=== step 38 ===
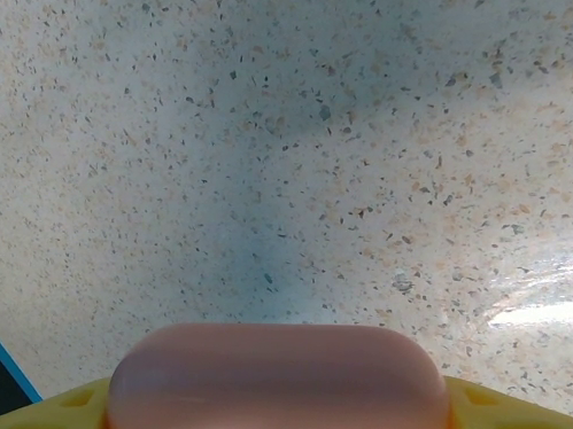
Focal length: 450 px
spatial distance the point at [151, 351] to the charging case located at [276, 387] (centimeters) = 2.2
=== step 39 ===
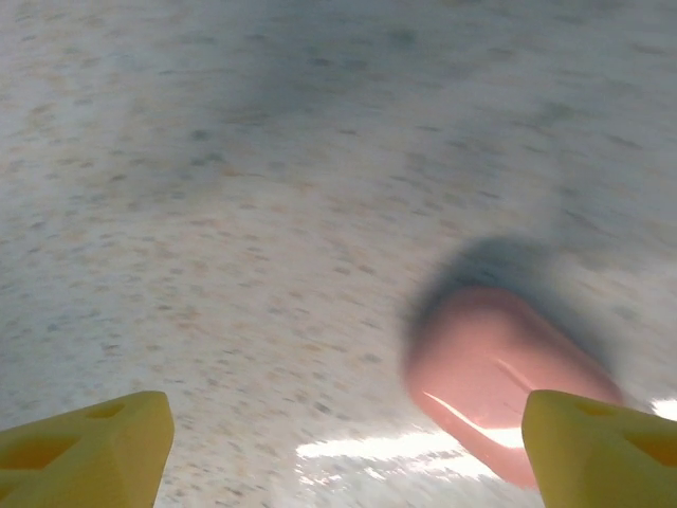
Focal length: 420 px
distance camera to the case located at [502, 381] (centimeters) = 11.1
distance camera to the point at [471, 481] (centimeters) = 14.3
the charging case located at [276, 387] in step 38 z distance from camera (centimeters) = 7.1
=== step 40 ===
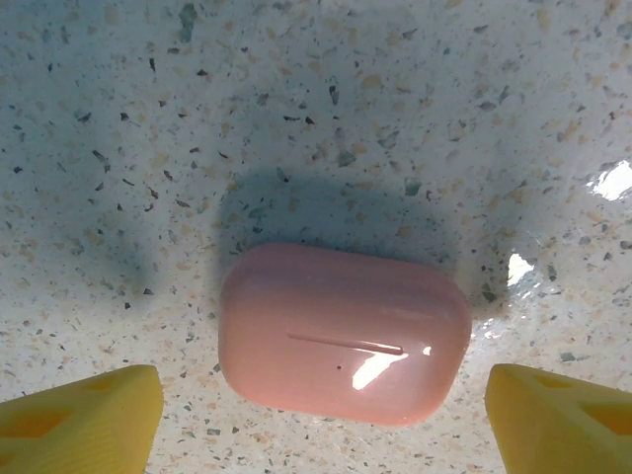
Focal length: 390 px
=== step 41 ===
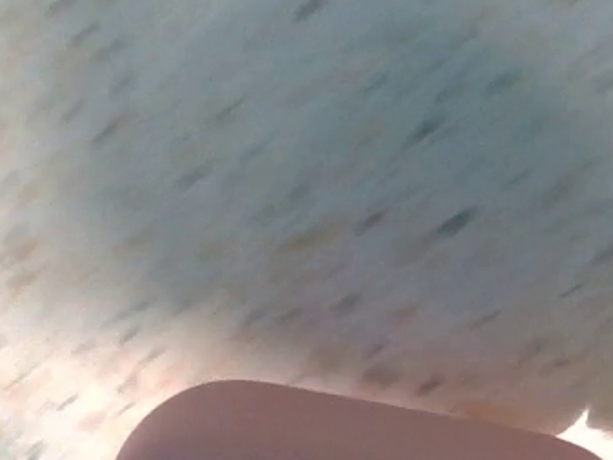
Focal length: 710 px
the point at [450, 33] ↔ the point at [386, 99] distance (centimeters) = 1.1
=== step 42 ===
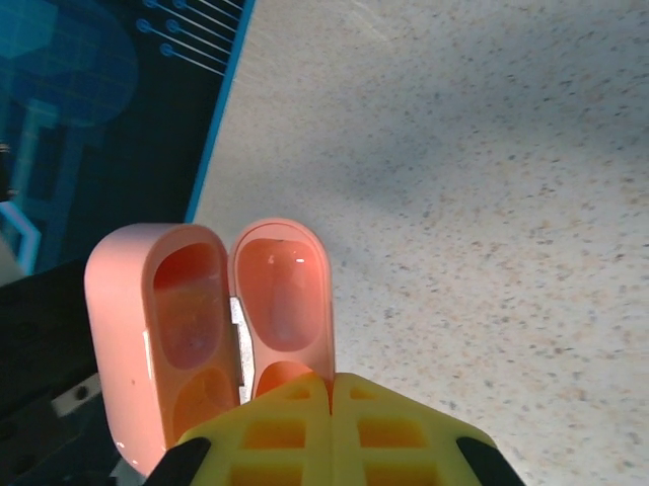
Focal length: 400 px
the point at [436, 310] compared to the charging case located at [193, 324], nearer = charging case located at [193, 324]
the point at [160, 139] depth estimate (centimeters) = 65.4
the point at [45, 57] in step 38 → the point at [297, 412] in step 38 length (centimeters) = 22.0
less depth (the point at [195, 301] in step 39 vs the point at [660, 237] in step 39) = point at [660, 237] in step 39
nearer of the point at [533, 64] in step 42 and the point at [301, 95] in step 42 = point at [533, 64] in step 42
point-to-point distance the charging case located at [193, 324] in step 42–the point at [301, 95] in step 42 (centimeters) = 38.7
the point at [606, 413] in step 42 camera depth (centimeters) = 16.6
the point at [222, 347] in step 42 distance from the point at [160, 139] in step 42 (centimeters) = 64.9
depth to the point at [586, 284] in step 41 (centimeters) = 9.0
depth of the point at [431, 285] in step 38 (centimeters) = 16.9
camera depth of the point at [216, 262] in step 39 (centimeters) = 14.9
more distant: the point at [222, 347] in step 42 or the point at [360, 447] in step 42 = point at [222, 347] in step 42
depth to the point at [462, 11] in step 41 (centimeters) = 8.2
